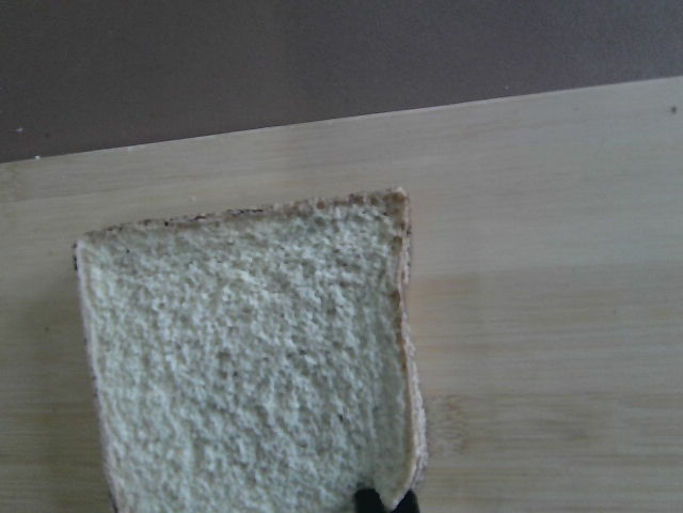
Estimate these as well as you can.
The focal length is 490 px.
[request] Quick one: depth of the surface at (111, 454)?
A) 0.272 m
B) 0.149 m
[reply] B) 0.149 m
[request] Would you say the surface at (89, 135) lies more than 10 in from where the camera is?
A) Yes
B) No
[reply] B) No
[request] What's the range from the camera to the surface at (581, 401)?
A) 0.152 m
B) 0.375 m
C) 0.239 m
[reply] A) 0.152 m
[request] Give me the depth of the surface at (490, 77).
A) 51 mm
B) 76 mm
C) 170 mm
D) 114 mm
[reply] C) 170 mm
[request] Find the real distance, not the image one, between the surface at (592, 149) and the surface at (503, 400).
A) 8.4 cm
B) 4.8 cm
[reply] A) 8.4 cm
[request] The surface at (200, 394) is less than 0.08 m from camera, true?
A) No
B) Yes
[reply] A) No
